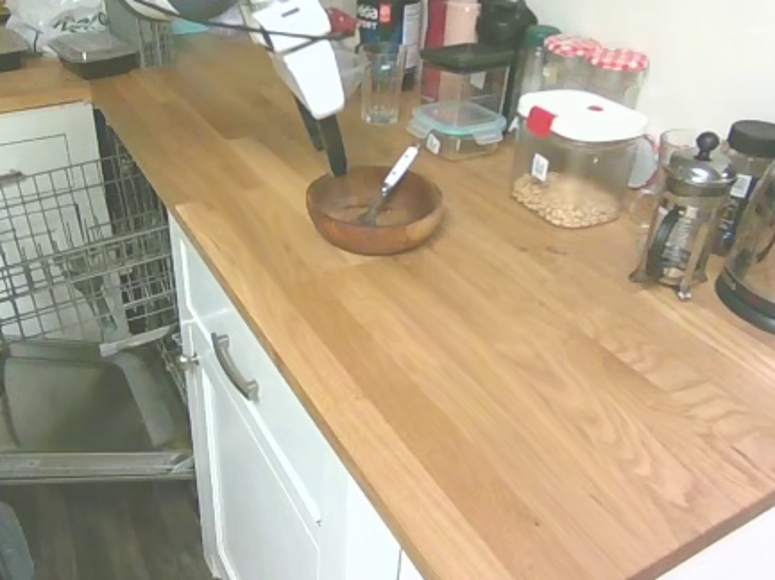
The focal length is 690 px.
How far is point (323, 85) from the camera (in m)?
0.735
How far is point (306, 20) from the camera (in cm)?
71.9
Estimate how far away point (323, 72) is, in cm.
73.0
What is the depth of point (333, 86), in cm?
73.9
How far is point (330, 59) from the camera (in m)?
0.728
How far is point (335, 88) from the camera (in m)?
0.740
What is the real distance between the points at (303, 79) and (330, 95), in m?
0.034
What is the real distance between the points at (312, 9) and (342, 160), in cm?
18.6
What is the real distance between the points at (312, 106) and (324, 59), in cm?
5.0
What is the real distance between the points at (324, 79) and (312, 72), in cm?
1.6
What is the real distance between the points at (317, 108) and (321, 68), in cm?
4.2
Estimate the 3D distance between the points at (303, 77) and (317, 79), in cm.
1.5
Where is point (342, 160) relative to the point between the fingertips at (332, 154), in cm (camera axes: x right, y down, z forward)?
1.1, 1.1, -4.8
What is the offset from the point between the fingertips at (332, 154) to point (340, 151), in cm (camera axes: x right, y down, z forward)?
0.9, 0.1, -5.6
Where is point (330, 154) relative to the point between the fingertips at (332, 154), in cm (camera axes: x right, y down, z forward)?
-0.4, 0.6, -5.8
